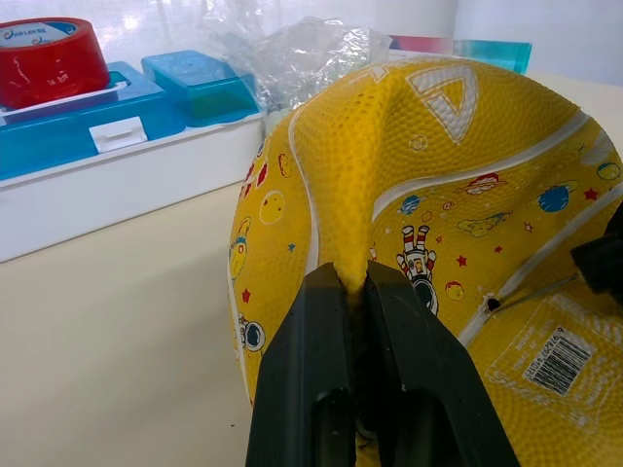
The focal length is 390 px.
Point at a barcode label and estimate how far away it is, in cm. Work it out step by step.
Position in the image: (563, 355)
Edge pixels: (541, 350), (578, 374)
Size in pixels = sqrt((578 - 541)^2 + (374 - 350)^2) = 44 px
Real size ≈ 1.5 cm
Depth = focal length * real size / size in pixels = 390 * 1.5 / 44 = 13.3 cm
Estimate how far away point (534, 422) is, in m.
0.118
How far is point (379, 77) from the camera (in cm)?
10.1
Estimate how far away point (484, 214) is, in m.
0.154
